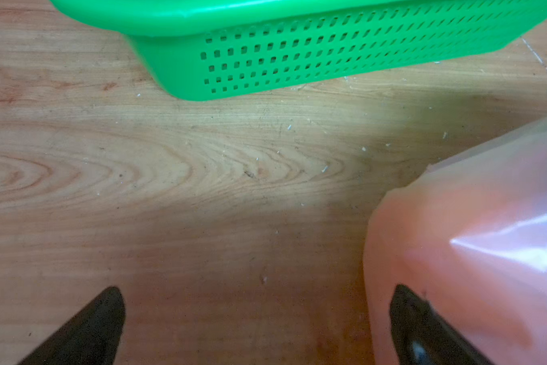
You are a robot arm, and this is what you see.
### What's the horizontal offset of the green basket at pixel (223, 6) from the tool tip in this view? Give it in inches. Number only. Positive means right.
-0.4

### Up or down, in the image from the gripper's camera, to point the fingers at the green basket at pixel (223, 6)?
up

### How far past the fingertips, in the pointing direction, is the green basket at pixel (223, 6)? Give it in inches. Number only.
2.0

